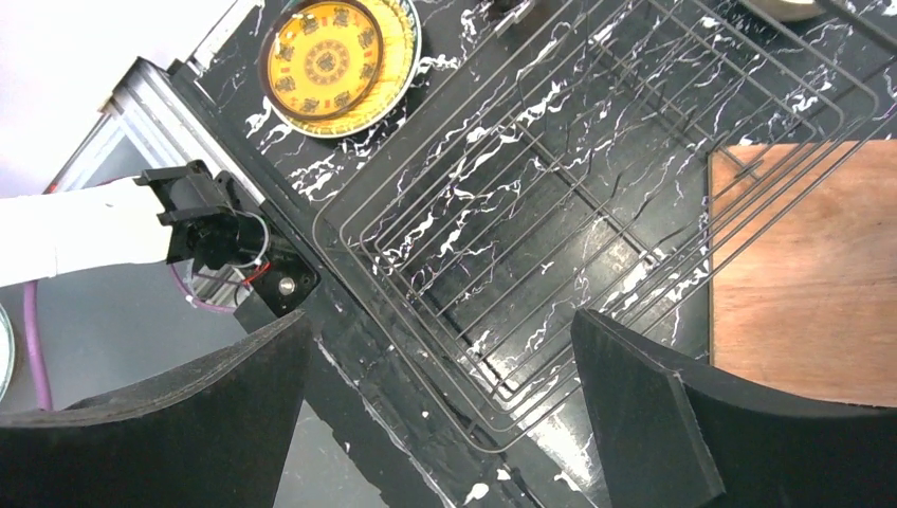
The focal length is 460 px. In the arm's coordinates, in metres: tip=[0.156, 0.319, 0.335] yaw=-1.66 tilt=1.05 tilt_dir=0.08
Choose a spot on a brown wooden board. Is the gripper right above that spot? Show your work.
Brown wooden board: pixel (805, 290)
Where the gripper would land: (535, 323)
Gap right in the picture: about 0.230 m
Gap up in the picture: about 0.025 m
Picture right, in the arm's axes = (cos(yaw), sin(yaw)) = (cos(-1.66), sin(-1.66)) = (-0.089, -0.996)
Picture up, in the arm's axes = (-sin(yaw), cos(yaw)) = (0.996, -0.089)
Move = gap right * picture right + gap up * picture up = 0.230 * (-0.089, -0.996) + 0.025 * (0.996, -0.089) = (0.004, -0.231) m
Target = tip + move = (0.156, 0.319) + (0.004, -0.231) = (0.160, 0.088) m
Distance to move = sqrt(0.004^2 + (-0.231)^2) = 0.231 m
Lined up (within 0.02 m)? 0.231 >= 0.02, so no
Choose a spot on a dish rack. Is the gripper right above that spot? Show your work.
Dish rack: pixel (499, 227)
Where the gripper would land: (535, 323)
Gap right in the picture: about -0.033 m
Gap up in the picture: about 0.098 m
Picture right, in the arm's axes = (cos(yaw), sin(yaw)) = (cos(-1.66), sin(-1.66)) = (-0.089, -0.996)
Picture up, in the arm's axes = (-sin(yaw), cos(yaw)) = (0.996, -0.089)
Move = gap right * picture right + gap up * picture up = -0.033 * (-0.089, -0.996) + 0.098 * (0.996, -0.089) = (0.101, 0.024) m
Target = tip + move = (0.156, 0.319) + (0.101, 0.024) = (0.257, 0.343) m
Distance to move = sqrt(0.101^2 + 0.024^2) = 0.104 m
Lined up (within 0.02 m)? 0.104 >= 0.02, so no
